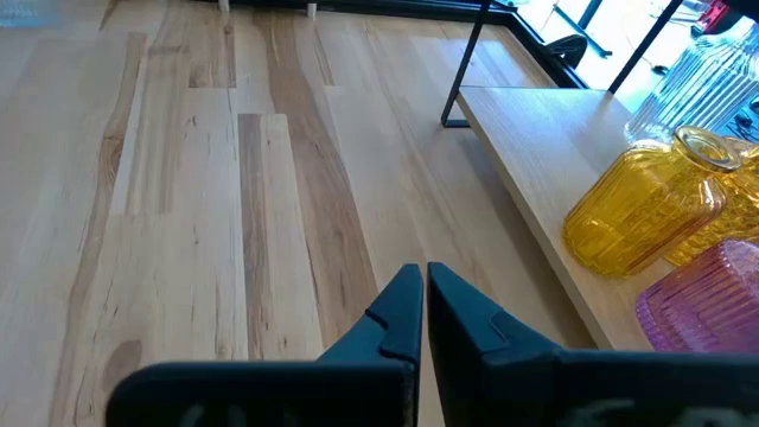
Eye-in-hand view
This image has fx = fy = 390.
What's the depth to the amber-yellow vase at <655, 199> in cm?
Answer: 21.7 centimeters
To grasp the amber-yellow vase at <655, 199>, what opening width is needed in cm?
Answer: 6.1 centimeters
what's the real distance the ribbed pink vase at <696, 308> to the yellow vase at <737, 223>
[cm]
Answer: 7.5 centimeters
